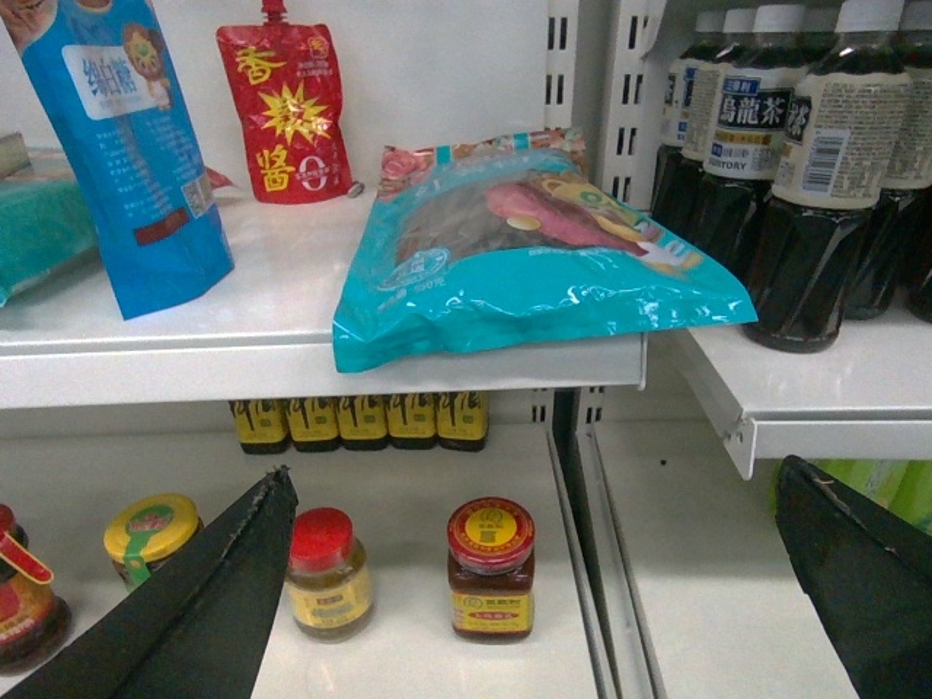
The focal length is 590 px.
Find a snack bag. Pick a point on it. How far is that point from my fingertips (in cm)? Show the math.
Where the fingertips would meet: at (528, 496), depth ≈ 10.0 cm
Snack bag: at (283, 72), depth ≈ 51.2 cm
Forward = object depth − fingertip depth = 51.2 − 10.0 = 41.2 cm
Right of the fingertips ≈ -18.1 cm
Down from the fingertips ≈ -28.1 cm
Distance = √(forward² + right² + down²) = √(41.2² + (-18.1)² + (-28.1)²) = 53.1 cm
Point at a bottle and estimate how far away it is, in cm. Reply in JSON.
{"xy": [836, 146], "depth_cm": 33.6}
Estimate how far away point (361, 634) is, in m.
0.50
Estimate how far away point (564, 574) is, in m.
0.56
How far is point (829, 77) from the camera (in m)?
0.33
